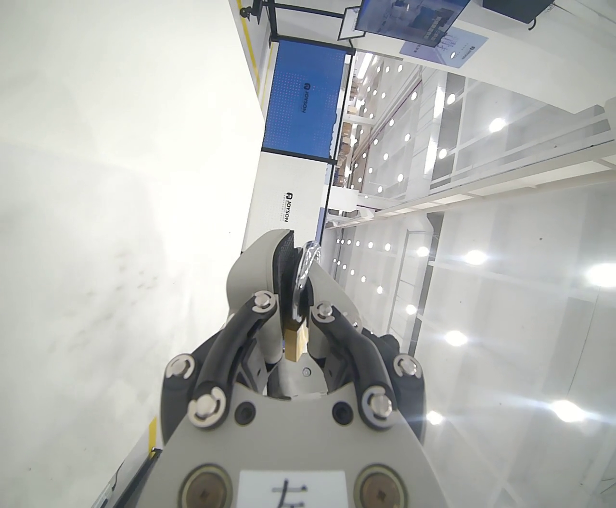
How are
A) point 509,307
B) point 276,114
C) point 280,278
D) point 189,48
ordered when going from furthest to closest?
point 509,307, point 276,114, point 189,48, point 280,278

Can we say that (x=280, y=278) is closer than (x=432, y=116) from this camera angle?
Yes

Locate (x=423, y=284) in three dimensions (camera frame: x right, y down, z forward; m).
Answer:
(2.903, 0.686, 5.321)

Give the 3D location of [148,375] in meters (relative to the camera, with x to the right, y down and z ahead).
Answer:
(-0.191, 0.155, 0.283)

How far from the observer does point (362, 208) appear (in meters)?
6.351

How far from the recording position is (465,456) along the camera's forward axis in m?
3.872

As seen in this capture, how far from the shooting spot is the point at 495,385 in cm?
371.5

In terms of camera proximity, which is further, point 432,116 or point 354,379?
point 432,116

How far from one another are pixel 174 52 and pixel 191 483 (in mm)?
295

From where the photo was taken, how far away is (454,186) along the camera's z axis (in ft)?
14.351

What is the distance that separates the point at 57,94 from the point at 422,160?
19.274 feet

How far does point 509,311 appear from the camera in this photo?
3.682m

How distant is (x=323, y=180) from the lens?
2.975 m

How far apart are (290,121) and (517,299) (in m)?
4.485

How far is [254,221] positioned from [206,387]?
10.226 ft

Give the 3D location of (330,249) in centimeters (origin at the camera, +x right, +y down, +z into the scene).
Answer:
(97.8, -16.4, 710.0)

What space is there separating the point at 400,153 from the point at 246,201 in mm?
6167

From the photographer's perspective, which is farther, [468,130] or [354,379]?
[468,130]

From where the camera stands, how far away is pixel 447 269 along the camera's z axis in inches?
188.78

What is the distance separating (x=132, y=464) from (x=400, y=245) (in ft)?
20.176

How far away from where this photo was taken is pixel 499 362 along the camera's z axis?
3724 millimetres

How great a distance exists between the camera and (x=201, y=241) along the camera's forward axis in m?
0.360

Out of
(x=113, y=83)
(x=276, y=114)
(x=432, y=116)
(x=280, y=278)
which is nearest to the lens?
(x=280, y=278)
